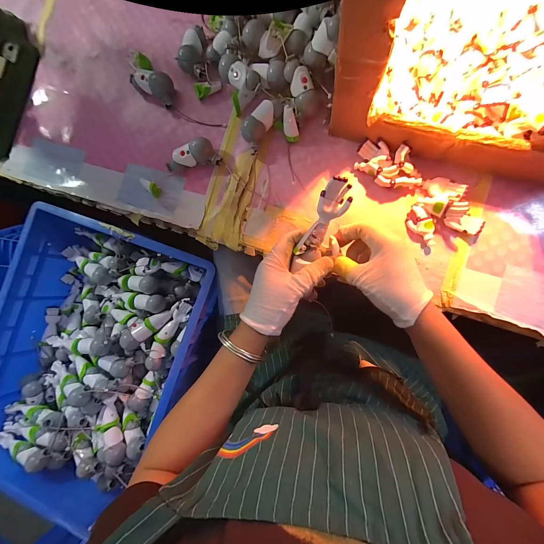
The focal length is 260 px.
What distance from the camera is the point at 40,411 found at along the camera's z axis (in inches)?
21.60

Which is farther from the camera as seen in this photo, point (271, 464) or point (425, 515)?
point (271, 464)

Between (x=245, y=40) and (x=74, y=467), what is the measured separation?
0.818 meters

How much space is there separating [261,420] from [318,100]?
0.427 m

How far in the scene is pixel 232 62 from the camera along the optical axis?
1.259 feet

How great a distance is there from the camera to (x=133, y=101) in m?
0.454

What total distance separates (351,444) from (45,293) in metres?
0.680

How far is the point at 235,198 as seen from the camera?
1.357 ft

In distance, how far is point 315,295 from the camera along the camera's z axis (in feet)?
1.156

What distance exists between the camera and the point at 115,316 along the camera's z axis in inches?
21.73

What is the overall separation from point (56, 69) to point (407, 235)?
66.4 cm

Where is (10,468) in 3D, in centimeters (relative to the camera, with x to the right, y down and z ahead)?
(-51.7, 38.9, 52.3)

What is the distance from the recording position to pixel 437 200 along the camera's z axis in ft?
1.132

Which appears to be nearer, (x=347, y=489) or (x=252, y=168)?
(x=347, y=489)

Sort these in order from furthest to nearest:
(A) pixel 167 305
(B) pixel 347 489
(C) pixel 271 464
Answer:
1. (A) pixel 167 305
2. (C) pixel 271 464
3. (B) pixel 347 489

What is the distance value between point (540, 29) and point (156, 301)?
0.672 metres

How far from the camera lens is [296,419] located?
268mm

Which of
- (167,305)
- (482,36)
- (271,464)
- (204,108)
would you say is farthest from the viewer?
(167,305)

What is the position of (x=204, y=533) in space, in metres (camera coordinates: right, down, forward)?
(-0.046, 0.179, 0.181)

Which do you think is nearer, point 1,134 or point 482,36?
point 482,36

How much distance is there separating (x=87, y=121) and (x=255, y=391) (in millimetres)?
545

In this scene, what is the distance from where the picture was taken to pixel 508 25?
0.300 meters

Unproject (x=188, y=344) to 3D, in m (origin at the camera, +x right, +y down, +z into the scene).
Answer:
(-0.148, 0.129, 0.470)
